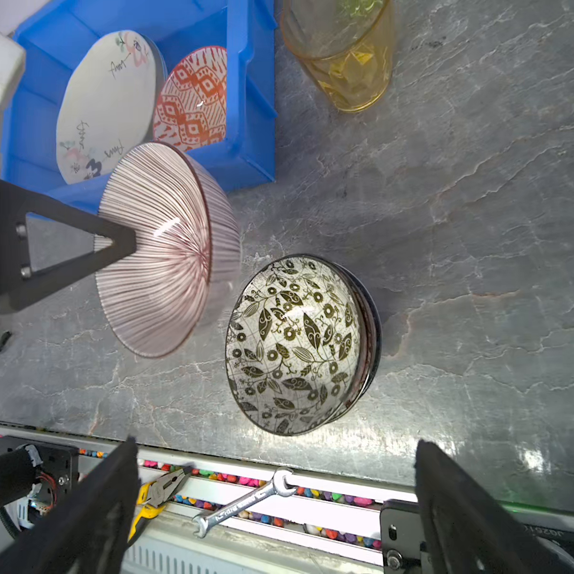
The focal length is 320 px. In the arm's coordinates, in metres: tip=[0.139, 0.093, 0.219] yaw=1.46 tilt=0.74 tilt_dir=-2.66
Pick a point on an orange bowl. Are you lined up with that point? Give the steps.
Orange bowl: pixel (193, 99)
Where the gripper would land if lowered vertically: (365, 381)
Offset right in the image ≈ -0.176 m
Offset up in the image ≈ 0.258 m
Image right, in the arm's axes = (cos(yaw), sin(yaw)) = (cos(1.46), sin(1.46)) = (0.111, 0.994)
Image up, in the arm's axes = (-sin(yaw), cos(yaw)) = (-0.994, 0.111)
Move = offset right * image right + offset up * image up = -0.176 * (0.111, 0.994) + 0.258 * (-0.994, 0.111) = (-0.276, -0.146) m
New position = tip + move = (0.139, 0.093) + (-0.276, -0.146) = (-0.137, -0.053) m
Distance to move = sqrt((-0.276)^2 + (-0.146)^2) = 0.312 m
Lined up (within 0.02 m)? 0.312 >= 0.02, so no
